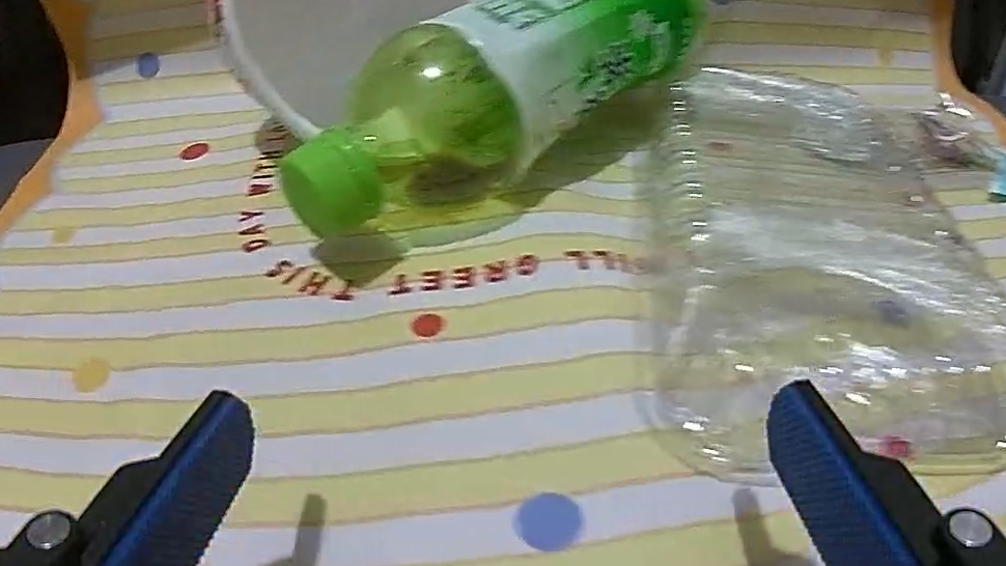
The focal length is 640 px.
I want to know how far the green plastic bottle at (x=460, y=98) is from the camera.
Approx. 20.1 cm.

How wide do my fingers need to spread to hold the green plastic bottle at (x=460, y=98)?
Approx. 6.0 cm.

